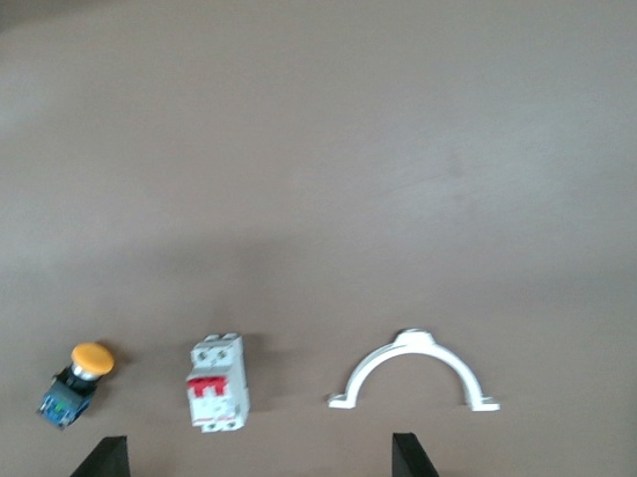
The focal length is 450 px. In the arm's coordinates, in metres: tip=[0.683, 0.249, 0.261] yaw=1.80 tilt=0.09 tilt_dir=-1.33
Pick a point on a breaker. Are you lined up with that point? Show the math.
Breaker: pixel (216, 381)
Going straight down, the gripper lands at: (300, 309)
Error right in the picture ~ -0.065 m
Error up in the picture ~ -0.047 m
Picture right, in the arm's axes = (cos(yaw), sin(yaw)) = (cos(1.80), sin(1.80)) = (-0.227, 0.974)
Picture up, in the arm's axes = (-sin(yaw), cos(yaw)) = (-0.974, -0.227)
Move = error right * picture right + error up * picture up = -0.065 * (-0.227, 0.974) + (-0.047) * (-0.974, -0.227) = (0.061, -0.053) m
Target = tip + move = (0.683, 0.249) + (0.061, -0.053) = (0.744, 0.196) m
Distance to move = sqrt(0.061**2 + (-0.053)**2) = 0.081 m
Lined up (within 0.02 m)? 0.081 >= 0.02, so no
